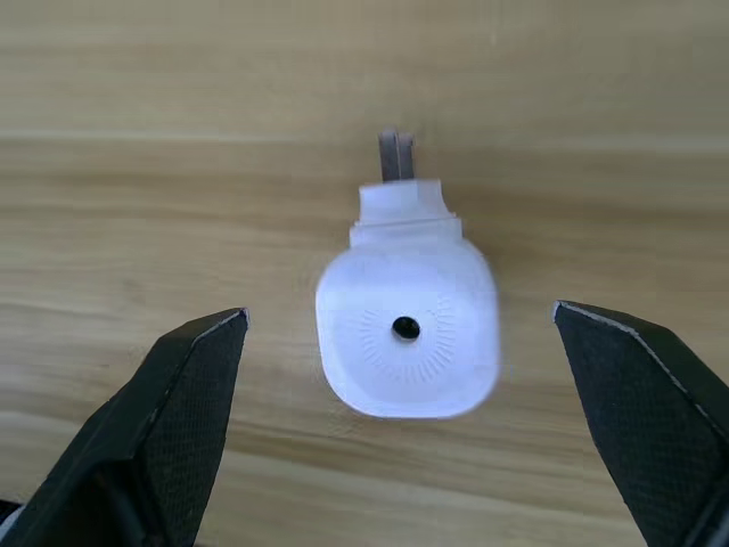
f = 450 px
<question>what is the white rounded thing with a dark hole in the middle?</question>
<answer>it looks like a plug-in device with metal prongs, maybe a mosquito repellent heater.</answer>
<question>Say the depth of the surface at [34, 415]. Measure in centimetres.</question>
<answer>22.1 centimeters.</answer>
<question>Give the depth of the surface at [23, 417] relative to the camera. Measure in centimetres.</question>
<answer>22.3 centimeters.</answer>
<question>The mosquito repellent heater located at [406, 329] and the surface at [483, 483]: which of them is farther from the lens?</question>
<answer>The surface at [483, 483].</answer>
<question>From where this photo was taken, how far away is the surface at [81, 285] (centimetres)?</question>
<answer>20.1 centimeters.</answer>
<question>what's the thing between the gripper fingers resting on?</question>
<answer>a wooden surface</answer>
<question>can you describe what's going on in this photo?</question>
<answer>a white plug-in device with a round hole in its face is lying on a light wood-grain surface, its metal prongs pointing toward the top of the photo. two black gripper fingers are open on either side of it, not touching it.</answer>
